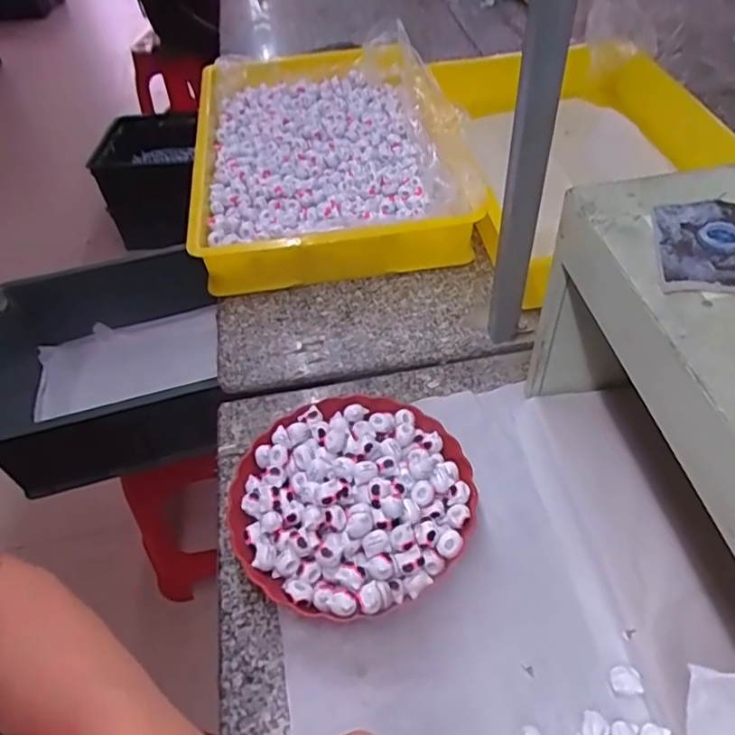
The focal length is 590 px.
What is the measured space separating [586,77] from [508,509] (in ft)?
3.249

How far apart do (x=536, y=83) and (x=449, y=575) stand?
1.536ft

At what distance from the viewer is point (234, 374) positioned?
0.769 metres

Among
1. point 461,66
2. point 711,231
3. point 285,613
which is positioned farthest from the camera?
point 461,66

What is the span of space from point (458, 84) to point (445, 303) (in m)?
0.563

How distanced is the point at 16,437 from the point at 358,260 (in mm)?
548

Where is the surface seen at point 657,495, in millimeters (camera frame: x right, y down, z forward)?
(294, 129, 598)

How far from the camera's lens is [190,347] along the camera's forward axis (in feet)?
4.027

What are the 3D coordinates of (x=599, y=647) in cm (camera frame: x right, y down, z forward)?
(20.5, 24.8, 52.3)

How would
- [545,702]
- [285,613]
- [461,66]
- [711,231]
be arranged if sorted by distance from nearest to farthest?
[711,231] → [545,702] → [285,613] → [461,66]

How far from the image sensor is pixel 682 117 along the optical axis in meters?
1.102

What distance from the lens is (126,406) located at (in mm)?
863

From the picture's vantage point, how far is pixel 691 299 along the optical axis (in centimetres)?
41.0

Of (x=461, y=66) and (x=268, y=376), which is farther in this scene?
(x=461, y=66)

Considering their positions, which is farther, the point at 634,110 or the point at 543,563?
the point at 634,110

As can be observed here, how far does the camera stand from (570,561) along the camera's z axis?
22.67 inches

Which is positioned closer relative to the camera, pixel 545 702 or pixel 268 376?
pixel 545 702

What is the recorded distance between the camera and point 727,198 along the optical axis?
0.480 m

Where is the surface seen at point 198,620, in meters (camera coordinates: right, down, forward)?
(-0.387, 0.578, 1.350)

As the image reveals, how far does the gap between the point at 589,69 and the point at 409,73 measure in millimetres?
363

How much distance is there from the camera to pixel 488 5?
1.543 metres

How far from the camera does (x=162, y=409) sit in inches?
34.80
